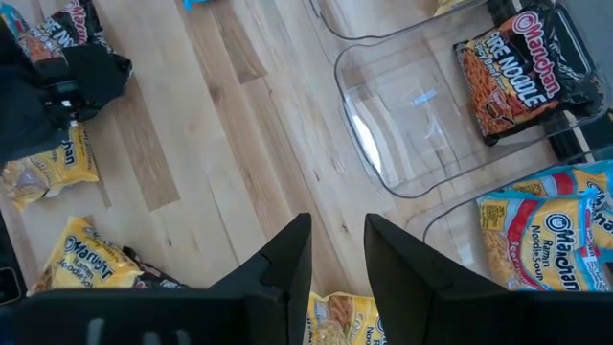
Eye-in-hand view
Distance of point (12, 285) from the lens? roughly 39.0 cm
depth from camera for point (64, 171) roughly 38.4 cm
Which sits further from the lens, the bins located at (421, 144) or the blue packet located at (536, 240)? the bins
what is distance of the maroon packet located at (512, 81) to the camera roughly 34.9 cm
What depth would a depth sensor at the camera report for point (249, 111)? roughly 42.2 cm
